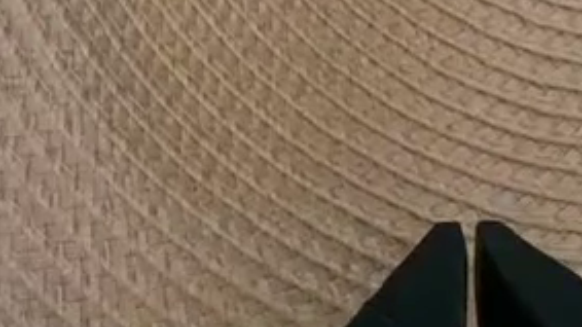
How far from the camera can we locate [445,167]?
0.400ft

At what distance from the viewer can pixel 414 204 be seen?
4.76 inches

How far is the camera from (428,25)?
0.125m

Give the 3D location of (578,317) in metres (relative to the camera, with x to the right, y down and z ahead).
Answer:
(0.031, 0.017, 0.068)

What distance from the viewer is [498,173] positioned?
0.399 ft

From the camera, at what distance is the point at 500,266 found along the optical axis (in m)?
0.085

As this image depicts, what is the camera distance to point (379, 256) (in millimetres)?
120

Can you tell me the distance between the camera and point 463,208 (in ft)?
0.396

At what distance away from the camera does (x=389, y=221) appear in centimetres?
12.1

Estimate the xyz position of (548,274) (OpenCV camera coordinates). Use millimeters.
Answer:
(33, 14, 81)

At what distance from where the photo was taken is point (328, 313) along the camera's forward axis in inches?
4.67
